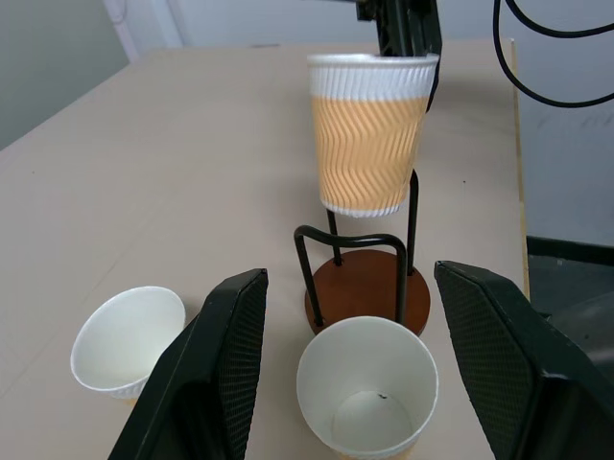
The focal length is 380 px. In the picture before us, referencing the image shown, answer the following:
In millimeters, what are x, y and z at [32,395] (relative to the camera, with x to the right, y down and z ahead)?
(-212, 127, 287)

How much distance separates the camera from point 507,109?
0.435 meters

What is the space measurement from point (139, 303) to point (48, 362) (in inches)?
5.25

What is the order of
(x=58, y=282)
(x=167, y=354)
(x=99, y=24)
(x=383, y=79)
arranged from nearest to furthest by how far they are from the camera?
(x=167, y=354), (x=383, y=79), (x=58, y=282), (x=99, y=24)

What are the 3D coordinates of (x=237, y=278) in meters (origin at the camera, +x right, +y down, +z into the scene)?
(-0.017, 0.011, 0.092)

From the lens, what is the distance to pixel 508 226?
1.089ft

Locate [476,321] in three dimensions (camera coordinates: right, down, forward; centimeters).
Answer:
(3.5, 1.9, 7.9)

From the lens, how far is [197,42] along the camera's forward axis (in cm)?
89.0

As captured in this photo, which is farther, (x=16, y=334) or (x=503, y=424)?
(x=16, y=334)

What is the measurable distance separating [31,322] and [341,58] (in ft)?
1.154

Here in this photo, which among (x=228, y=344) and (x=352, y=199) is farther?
(x=352, y=199)

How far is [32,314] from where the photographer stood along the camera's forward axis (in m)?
0.345

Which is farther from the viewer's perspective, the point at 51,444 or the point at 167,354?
the point at 51,444

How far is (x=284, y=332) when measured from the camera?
0.932ft

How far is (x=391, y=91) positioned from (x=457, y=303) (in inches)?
5.16

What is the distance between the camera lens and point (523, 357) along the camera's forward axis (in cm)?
6.2

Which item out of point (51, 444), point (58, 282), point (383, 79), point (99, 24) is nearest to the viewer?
point (383, 79)

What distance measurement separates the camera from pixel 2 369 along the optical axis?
308 millimetres

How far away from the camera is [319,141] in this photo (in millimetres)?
224

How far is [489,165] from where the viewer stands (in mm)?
380

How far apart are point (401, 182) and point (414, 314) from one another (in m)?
0.106

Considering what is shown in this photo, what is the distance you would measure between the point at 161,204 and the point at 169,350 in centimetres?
38.5

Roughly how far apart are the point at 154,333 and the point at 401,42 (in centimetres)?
23.8
